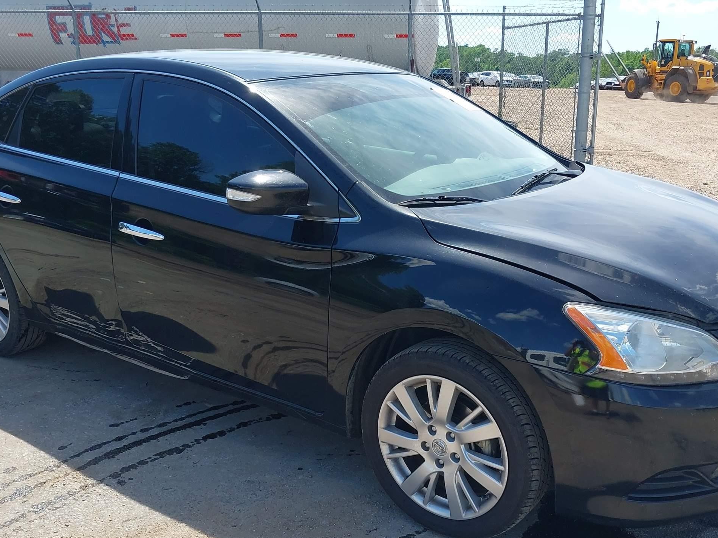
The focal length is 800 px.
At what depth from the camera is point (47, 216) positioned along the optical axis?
4150 millimetres

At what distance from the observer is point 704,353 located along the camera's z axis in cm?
259

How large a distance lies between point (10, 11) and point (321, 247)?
37.6ft

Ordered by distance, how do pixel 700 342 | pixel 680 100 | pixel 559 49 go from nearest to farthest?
pixel 700 342 < pixel 559 49 < pixel 680 100

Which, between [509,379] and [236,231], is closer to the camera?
[509,379]

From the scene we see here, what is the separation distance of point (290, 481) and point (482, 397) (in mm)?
1118

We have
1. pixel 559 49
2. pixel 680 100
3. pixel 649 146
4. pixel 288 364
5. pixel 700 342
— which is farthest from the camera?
pixel 680 100

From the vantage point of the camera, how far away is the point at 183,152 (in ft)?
12.1

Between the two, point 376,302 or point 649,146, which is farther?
point 649,146

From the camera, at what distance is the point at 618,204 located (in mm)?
3451

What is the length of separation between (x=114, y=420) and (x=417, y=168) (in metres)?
2.01

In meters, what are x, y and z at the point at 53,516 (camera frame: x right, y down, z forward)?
(-1.23, 1.00, 3.23)

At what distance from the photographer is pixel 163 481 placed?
11.4ft

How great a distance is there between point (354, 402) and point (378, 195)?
0.84 meters

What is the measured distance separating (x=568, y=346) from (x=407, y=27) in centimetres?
1211

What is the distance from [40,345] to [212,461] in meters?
1.88

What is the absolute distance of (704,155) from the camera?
53.3 feet

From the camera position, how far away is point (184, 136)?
3694 mm

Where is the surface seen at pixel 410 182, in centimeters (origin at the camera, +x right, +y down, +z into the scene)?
(22, -36, 335)

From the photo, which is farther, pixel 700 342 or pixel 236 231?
pixel 236 231

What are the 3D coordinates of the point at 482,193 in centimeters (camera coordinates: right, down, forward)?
(53, -32, 341)

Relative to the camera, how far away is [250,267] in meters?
3.34

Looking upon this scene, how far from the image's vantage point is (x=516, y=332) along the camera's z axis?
267cm
